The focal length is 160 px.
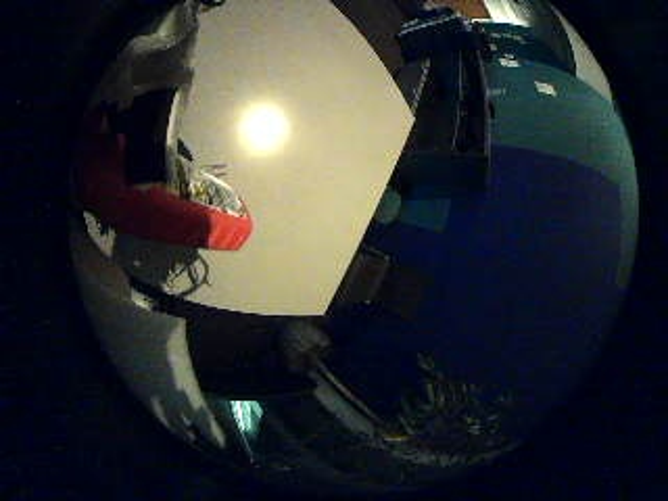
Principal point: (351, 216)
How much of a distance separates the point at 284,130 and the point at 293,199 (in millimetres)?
142

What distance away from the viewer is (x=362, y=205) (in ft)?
1.528

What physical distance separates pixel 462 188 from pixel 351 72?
117.0 centimetres

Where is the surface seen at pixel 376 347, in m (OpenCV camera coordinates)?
(0.199, 1.239, 1.118)

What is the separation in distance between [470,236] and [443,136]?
0.796 metres

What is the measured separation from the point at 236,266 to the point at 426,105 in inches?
70.28

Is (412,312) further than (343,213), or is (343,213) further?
(412,312)

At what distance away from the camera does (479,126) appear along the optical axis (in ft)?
3.212

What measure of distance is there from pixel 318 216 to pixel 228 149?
23.6 cm

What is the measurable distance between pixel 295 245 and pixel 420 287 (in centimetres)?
113.8

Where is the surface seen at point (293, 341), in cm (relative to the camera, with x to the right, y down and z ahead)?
(-58.6, 124.5, 114.7)

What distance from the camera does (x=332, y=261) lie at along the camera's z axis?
1.405 feet

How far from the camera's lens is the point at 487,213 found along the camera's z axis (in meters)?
0.952

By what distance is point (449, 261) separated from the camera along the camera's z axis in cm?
104.2

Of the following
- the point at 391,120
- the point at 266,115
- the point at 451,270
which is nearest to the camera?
the point at 266,115

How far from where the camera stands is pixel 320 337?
50.38 inches

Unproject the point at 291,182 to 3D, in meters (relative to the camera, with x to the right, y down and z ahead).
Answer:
(-0.131, -0.058, 0.307)

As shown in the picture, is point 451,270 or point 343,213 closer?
point 343,213

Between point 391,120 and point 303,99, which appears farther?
point 391,120

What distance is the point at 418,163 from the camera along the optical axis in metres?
1.072

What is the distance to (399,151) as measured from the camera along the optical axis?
1.795 feet

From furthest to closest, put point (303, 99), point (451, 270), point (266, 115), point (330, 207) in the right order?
point (451, 270) → point (330, 207) → point (303, 99) → point (266, 115)

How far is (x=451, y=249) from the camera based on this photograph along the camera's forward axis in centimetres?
106.7
